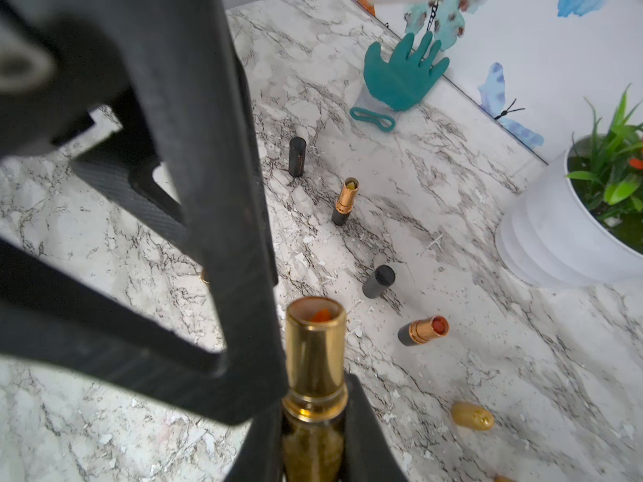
Work out how far the surface at (566, 205) is from the camera's viewpoint. -> Approximately 24.1 centimetres.
Is the surface at (419, 316) at a shallower depth than the surface at (439, 47)? -> yep
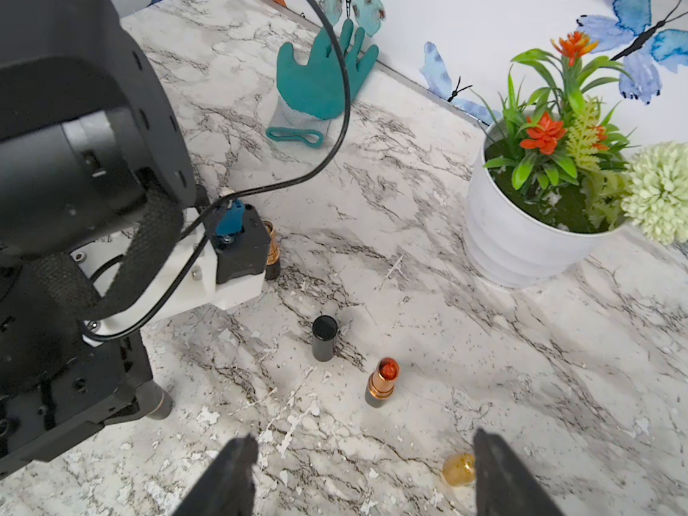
Work out how far the surface at (360, 424) is from the camera's viewpoint. -> Approximately 32.9 centimetres.
Is the loose black tube at (323, 336) at a shallower depth than the surface at (349, 338)? -> yep
